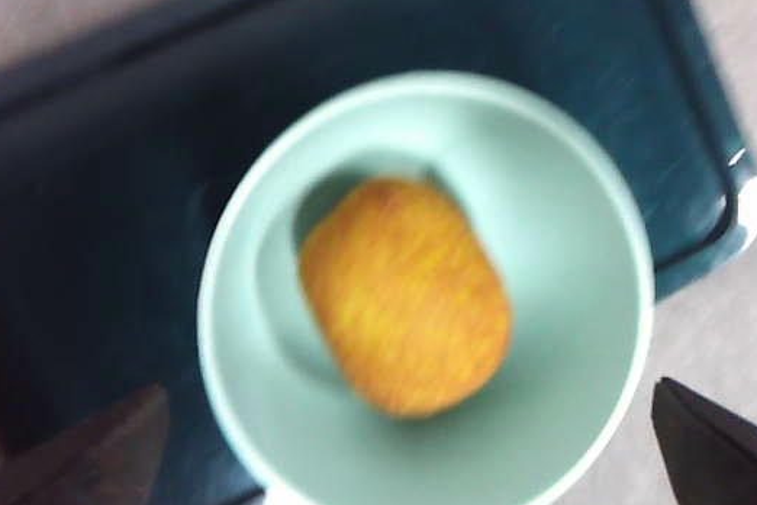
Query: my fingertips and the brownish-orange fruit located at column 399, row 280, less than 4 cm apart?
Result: no
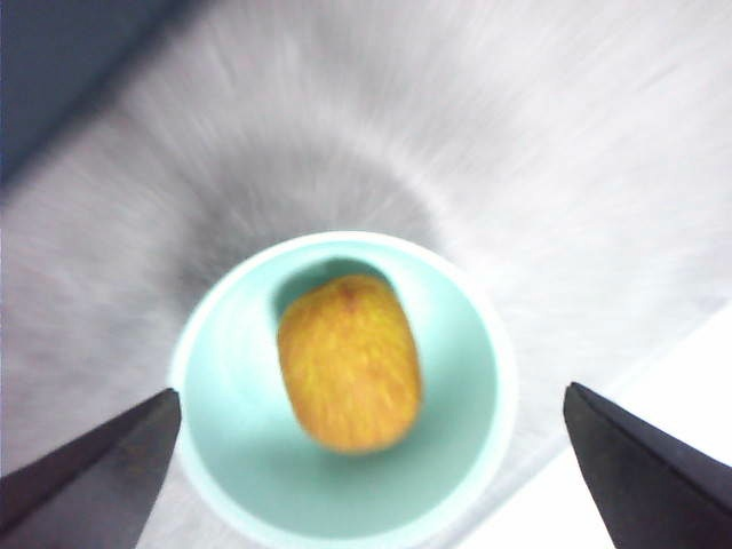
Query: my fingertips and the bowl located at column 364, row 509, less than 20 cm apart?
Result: yes
